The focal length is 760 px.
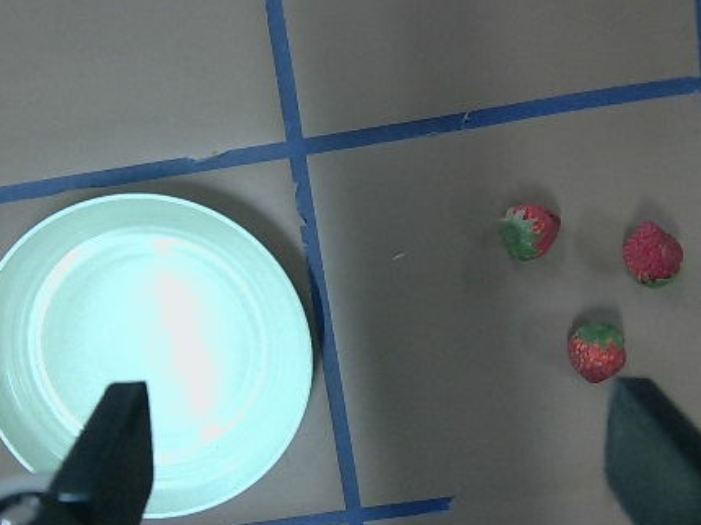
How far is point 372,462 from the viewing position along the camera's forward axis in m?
0.489

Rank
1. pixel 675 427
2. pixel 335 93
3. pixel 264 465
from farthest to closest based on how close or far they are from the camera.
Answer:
pixel 264 465 → pixel 335 93 → pixel 675 427

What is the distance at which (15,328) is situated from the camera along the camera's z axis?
0.451 metres

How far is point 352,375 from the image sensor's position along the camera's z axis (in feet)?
1.557

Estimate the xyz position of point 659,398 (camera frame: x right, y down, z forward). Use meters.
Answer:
(0.054, 0.024, 0.137)

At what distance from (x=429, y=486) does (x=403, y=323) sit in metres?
0.109

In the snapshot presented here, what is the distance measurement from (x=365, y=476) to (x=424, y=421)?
0.052 metres

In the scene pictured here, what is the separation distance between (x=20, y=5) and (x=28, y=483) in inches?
11.64

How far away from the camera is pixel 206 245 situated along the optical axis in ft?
1.450

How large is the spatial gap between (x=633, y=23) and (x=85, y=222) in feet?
1.083

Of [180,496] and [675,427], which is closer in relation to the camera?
[675,427]

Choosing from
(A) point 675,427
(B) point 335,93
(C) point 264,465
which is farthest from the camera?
(C) point 264,465

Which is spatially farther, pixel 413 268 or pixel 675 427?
pixel 413 268

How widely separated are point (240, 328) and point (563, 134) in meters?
0.221

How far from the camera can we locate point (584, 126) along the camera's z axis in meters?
0.440

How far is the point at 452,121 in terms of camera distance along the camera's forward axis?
43.8 cm

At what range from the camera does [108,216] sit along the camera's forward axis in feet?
1.420

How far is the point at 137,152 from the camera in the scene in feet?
1.439

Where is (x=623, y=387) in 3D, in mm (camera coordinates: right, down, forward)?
(50, 23, 142)

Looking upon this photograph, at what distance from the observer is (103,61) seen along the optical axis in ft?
1.396

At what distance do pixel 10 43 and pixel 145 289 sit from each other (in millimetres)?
162

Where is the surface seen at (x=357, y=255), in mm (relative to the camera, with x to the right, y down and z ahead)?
(4, -5, 456)

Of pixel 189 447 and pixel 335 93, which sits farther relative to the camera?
pixel 189 447
